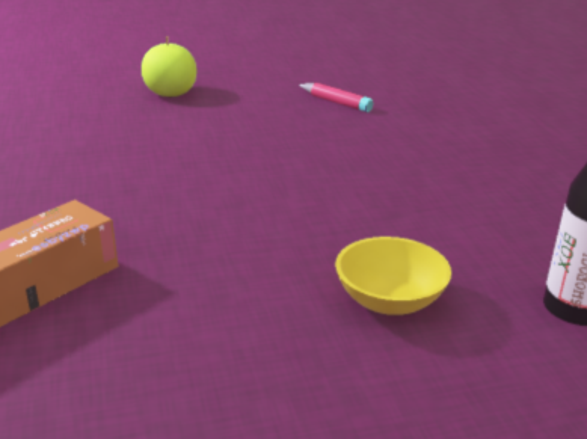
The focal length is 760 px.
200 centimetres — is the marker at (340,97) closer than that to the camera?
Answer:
yes
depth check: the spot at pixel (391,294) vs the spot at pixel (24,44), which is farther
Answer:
the spot at pixel (24,44)
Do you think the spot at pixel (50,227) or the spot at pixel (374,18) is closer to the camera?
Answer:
the spot at pixel (50,227)
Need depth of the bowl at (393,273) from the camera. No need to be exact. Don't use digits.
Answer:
fifty-five centimetres
